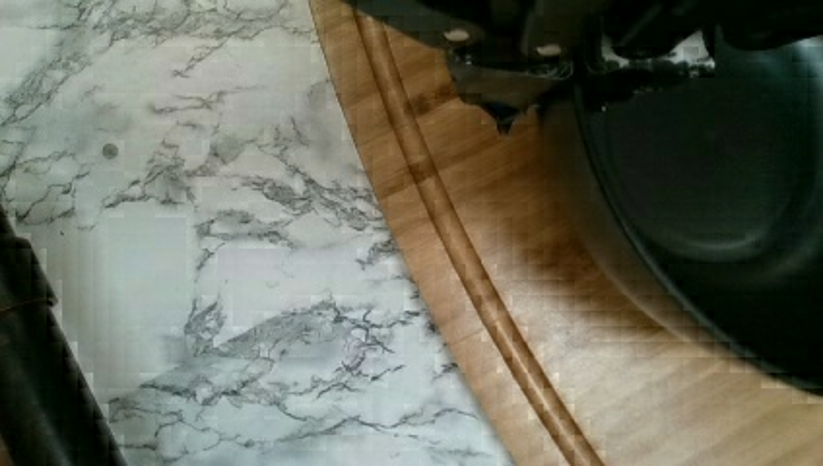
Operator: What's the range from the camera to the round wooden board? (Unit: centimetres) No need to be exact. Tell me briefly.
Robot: Depth: 22 centimeters.
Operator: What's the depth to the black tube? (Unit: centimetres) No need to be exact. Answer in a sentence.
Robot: The black tube sits about 15 centimeters away.
